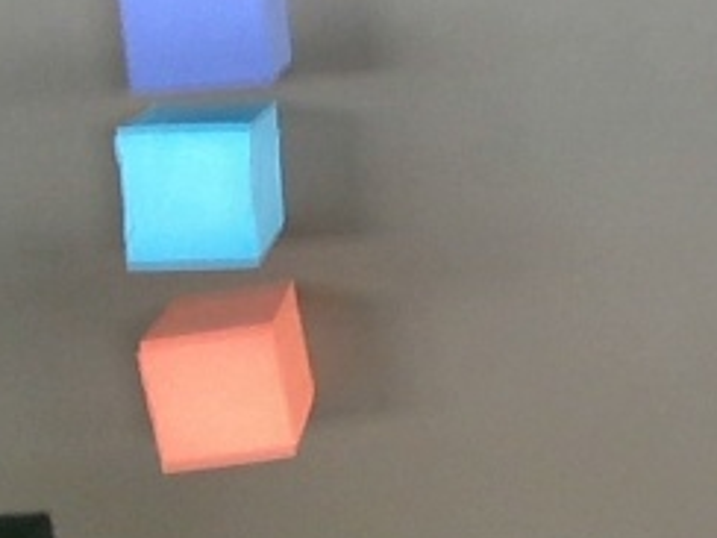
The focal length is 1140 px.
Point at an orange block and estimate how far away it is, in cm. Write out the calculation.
Position in the image: (221, 357)
Endpoints: (215, 295), (239, 464)
Size in the image = sqrt((239 - 215)^2 + (464 - 295)^2) = 171 px
Actual size ≈ 8.1 cm
Depth = focal length * actual size / size in the image = 1140 * 8.1 / 171 = 54.0 cm
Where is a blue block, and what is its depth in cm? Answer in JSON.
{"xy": [204, 189], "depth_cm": 49.3}
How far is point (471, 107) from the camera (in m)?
0.546
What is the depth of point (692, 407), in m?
0.578
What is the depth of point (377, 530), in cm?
59.6
